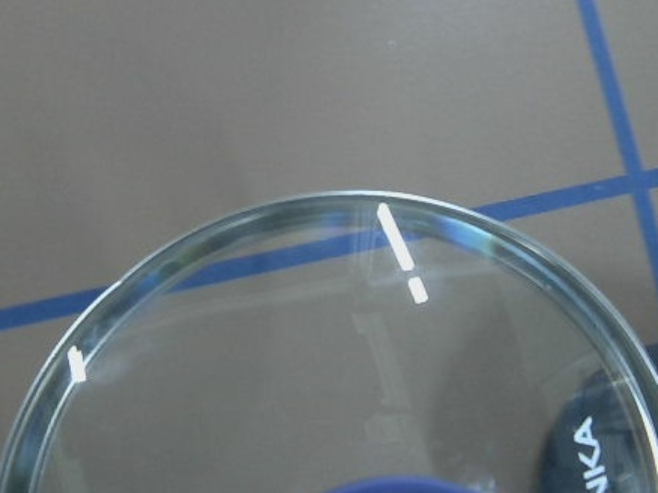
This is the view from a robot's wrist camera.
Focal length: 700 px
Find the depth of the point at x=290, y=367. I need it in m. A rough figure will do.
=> approximately 0.33 m
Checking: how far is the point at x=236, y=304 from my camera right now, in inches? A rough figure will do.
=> approximately 13 in
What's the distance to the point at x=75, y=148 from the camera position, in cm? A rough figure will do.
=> approximately 34 cm
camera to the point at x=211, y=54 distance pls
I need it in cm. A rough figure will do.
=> approximately 35 cm
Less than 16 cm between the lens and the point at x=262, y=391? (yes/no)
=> no
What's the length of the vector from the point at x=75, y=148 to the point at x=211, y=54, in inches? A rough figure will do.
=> approximately 3 in
